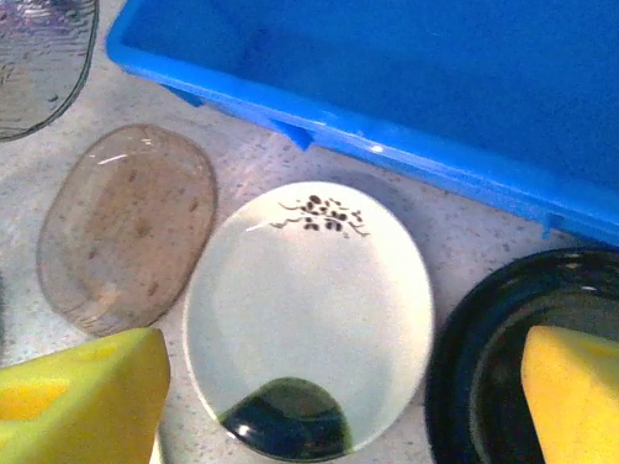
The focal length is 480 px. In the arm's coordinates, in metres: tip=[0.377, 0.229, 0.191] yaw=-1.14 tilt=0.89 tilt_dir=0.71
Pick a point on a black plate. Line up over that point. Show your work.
Black plate: at (615, 296)
Where the gripper would land: (449, 360)
Gap right in the picture ≈ 0.080 m
Gap up in the picture ≈ 0.027 m
Picture right, in the arm's axes = (cos(yaw), sin(yaw)) = (cos(-1.14), sin(-1.14)) = (0.418, -0.909)
Picture up, in the arm's axes = (-sin(yaw), cos(yaw)) = (0.909, 0.418)
Move = gap right × picture right + gap up × picture up = 0.080 × (0.418, -0.909) + 0.027 × (0.909, 0.418) = (0.058, -0.061) m
New position = tip + move = (0.377, 0.229) + (0.058, -0.061) = (0.435, 0.168) m
Length of the move = √(0.058² + (-0.061)²) = 0.084 m
Already lined up (within 0.02 m)? 0.084 ≥ 0.02, so no
